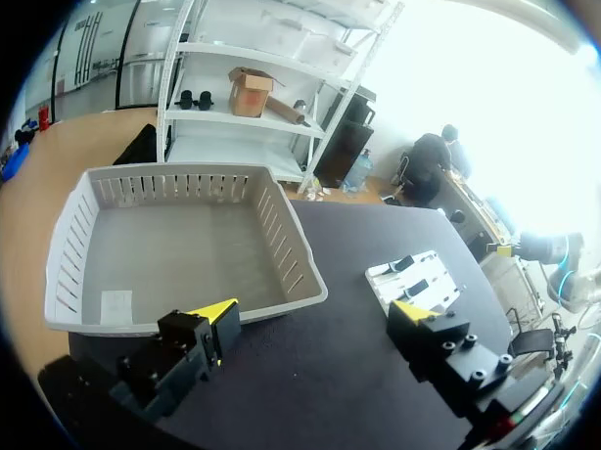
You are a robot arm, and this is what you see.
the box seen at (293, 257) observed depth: 26.4cm
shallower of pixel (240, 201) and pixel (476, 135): Pixel (240, 201)
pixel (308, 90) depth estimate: 148.2cm
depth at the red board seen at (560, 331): Not found
